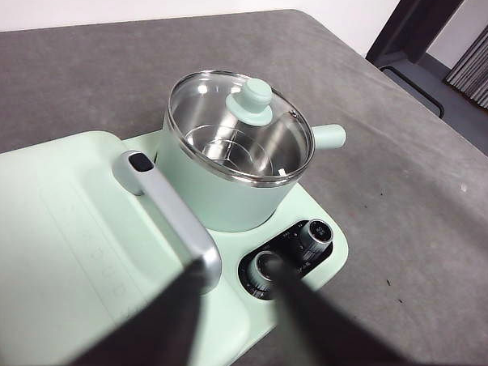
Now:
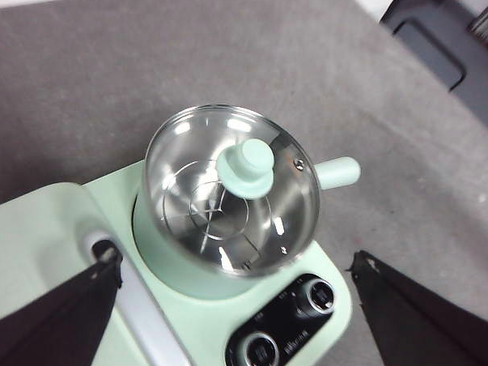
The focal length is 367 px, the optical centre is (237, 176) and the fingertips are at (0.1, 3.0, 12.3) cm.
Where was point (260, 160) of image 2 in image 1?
[262, 90]
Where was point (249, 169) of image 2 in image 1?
[254, 97]
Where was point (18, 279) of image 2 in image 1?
[65, 189]
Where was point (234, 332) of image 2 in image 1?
[244, 256]
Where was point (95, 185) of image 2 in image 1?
[124, 141]
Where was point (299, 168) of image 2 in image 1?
[293, 115]
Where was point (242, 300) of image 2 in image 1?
[251, 234]
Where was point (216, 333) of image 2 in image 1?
[230, 255]
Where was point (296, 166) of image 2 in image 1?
[291, 114]
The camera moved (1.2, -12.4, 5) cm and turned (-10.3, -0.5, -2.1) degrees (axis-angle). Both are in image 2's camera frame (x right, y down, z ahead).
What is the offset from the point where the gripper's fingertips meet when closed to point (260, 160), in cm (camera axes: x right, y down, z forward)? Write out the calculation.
Match in image 1: (262, 90)
Lens distortion: small
Without the rotation = (262, 90) rotated by (10.3, 0.5, 2.1) degrees = (271, 18)
Parallax in y = 18 - 160 = -142 px
Pixels from centre = 18 - 176 = -158 px
Depth = (focal length * move down - pixels from centre * move ahead) / parallax = (367 * (-12.4) - (-158) * 5) / (-142) = (-4550.8 - (-790)) / (-142) = -3760.8 / (-142) = 26.5 cm
Right of the camera = (x - centre x) * depth / focal length = (260 - 237) * 26.5 / 367 = 1.7 cm
Down from the camera = (y - centre y) * depth / focal length = (160 - 176) * 26.5 / 367 = -1.2 cm
Offset = (right, down, depth) - fingertips = (1.7, -1.2, 26.5) - (0.1, 3.0, 12.3) = (1.6, -4.2, 14.2) cm
Between the fingers? no
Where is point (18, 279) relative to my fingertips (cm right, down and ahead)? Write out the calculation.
Match in image 1: (65, 189)
Lens distortion: small
Without the rotation = (65, 189) rotated by (10.3, 0.5, 2.1) degrees = (68, 116)
Parallax in y = 116 - 279 = -163 px
Pixels from centre = 116 - 176 = -60 px
Depth = (focal length * move down - pixels from centre * move ahead) / parallax = (367 * (-12.4) - (-60) * 5) / (-163) = (-4550.8 - (-300)) / (-163) = -4250.8 / (-163) = 26.1 cm
Right of the camera = (x - centre x) * depth / focal length = (18 - 237) * 26.1 / 367 = -15.6 cm
Down from the camera = (y - centre y) * depth / focal length = (279 - 176) * 26.1 / 367 = 7.3 cm
Offset = (right, down, depth) - fingertips = (-15.6, 7.3, 26.1) - (0.1, 3.0, 12.3) = (-15.7, 4.3, 13.8) cm
Between the fingers? no
